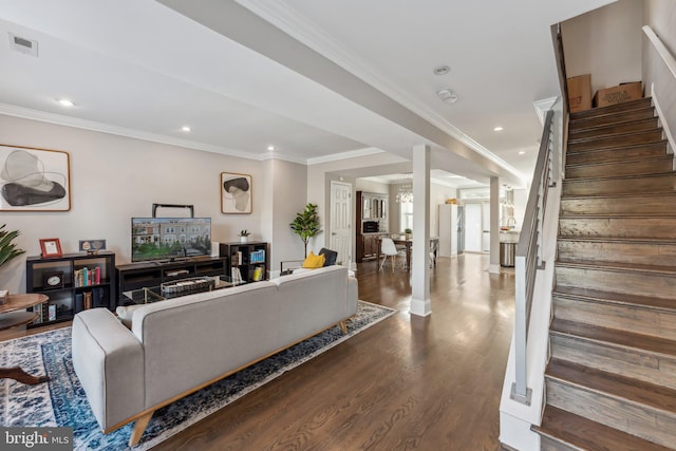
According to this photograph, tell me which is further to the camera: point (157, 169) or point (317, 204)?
point (317, 204)

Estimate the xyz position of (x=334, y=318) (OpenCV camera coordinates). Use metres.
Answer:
(-0.04, 0.97, 2.96)

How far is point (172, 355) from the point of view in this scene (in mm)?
1744

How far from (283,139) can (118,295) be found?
333 centimetres

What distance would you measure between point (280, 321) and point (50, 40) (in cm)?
281

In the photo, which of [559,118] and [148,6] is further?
[559,118]

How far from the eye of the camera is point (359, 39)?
7.02ft

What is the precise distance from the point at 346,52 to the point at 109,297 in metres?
4.32

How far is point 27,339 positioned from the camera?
296 cm

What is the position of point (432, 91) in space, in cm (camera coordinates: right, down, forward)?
(99, -141, 298)

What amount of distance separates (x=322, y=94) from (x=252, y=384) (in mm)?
2355

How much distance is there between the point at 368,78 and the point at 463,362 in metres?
2.70

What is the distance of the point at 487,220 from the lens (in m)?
10.3

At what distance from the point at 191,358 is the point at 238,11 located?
215 cm

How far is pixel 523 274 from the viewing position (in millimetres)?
1444

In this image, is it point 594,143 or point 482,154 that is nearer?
point 594,143

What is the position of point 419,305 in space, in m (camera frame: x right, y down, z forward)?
(1.09, 1.07, 3.77)

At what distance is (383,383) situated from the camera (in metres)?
2.21

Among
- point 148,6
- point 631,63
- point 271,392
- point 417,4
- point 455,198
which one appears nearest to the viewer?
point 148,6

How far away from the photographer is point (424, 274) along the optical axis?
3799 millimetres

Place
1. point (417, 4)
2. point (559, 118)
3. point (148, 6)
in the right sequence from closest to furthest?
point (148, 6) < point (417, 4) < point (559, 118)

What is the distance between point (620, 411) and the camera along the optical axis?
1.44 m

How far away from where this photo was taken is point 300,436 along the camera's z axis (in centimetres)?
168
